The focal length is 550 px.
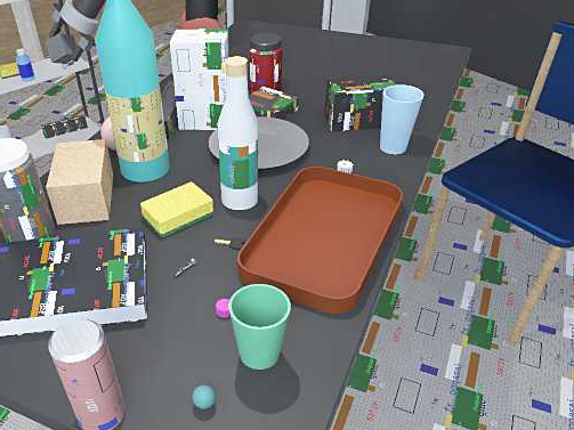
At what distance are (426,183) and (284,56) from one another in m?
1.441

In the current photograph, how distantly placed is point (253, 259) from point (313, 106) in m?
0.487

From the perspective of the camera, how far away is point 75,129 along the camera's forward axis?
2.347m

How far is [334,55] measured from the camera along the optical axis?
1.376 meters

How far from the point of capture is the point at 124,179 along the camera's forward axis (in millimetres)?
941

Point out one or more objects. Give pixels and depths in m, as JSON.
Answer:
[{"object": "box", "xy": [273, 103], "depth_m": 1.114}, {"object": "jar", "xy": [265, 62], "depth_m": 1.142}, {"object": "sponge", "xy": [177, 209], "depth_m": 0.826}]

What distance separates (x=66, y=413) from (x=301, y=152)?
0.596m

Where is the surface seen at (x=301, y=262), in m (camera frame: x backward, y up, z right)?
(-0.782, -0.068, 0.021)

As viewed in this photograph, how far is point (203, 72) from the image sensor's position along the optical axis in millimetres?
1011

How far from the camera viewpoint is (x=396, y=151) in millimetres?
1019

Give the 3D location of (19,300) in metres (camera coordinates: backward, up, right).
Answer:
(-0.665, -0.109, -0.342)

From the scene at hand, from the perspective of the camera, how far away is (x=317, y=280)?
0.756 m

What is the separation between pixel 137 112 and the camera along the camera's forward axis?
2.821 feet

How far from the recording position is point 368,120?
1.083 m

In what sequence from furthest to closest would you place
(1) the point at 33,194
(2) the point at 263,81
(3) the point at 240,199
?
(2) the point at 263,81, (3) the point at 240,199, (1) the point at 33,194

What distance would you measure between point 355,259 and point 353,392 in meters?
1.045

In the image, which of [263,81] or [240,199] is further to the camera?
[263,81]

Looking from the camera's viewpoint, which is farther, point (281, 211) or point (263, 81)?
point (263, 81)
